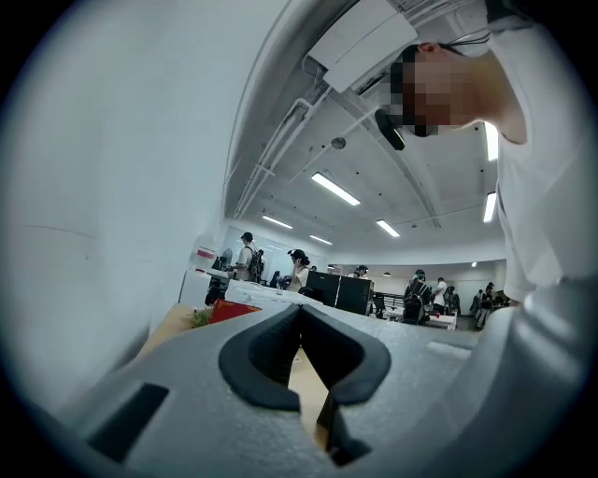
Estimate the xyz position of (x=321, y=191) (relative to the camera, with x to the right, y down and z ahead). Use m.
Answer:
(0.678, -1.370, 4.267)

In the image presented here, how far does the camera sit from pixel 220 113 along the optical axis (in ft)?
1.982

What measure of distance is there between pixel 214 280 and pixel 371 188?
4497 millimetres

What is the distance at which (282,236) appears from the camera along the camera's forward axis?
6096mm

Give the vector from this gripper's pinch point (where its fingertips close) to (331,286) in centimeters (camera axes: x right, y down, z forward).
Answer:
(36.8, 56.1, 152.0)

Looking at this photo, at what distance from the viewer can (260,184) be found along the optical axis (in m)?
2.871

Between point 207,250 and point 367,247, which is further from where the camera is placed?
point 367,247

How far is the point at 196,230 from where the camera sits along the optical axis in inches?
54.79

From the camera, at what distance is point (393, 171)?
265.8 cm

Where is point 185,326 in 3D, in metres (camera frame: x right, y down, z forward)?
(-0.534, 0.424, 0.481)

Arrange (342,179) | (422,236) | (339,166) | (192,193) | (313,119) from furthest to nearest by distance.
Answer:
(422,236) → (342,179) → (339,166) → (313,119) → (192,193)

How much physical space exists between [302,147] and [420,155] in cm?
241.0

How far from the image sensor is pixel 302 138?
8.425 ft

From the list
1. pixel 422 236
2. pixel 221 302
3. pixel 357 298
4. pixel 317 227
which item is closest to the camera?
pixel 221 302

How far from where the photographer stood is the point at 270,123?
227.0 centimetres

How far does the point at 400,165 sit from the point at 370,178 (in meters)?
0.898

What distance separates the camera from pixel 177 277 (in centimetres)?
108.2

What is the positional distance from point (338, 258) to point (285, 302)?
5.439 m

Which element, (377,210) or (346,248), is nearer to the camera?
(377,210)

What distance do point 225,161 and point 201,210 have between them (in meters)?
0.634

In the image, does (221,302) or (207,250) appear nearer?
(221,302)

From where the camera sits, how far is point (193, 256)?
1.422m

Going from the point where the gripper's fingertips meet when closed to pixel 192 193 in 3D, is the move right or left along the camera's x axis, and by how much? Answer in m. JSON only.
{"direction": "left", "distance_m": 0.759}

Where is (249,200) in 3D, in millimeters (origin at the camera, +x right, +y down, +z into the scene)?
(-1392, -983, 3730)

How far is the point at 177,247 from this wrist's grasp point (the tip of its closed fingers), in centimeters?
119.4

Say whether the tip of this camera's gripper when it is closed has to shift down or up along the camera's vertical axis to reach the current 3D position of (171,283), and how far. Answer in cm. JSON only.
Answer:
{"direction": "down", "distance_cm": 34.3}

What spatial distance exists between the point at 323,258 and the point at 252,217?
3486mm
